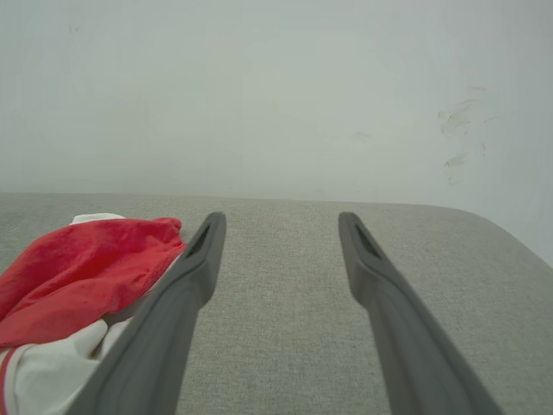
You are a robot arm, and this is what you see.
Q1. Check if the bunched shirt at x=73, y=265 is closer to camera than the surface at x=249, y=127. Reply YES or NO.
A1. YES

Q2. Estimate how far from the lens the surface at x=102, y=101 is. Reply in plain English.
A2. Depth: 21.8 inches.

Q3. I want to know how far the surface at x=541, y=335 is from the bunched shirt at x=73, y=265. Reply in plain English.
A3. About 15.7 inches apart.

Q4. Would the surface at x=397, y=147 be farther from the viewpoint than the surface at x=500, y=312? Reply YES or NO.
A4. YES

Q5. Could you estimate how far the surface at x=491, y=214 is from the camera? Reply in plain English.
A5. I'd estimate 24.6 inches.

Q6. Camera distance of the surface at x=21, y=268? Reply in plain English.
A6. Around 8.0 inches.

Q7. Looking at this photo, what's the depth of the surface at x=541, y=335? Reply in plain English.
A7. The camera is 9.1 inches from the surface at x=541, y=335.

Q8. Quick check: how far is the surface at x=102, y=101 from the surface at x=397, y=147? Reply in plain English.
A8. Roughly 23.7 inches.

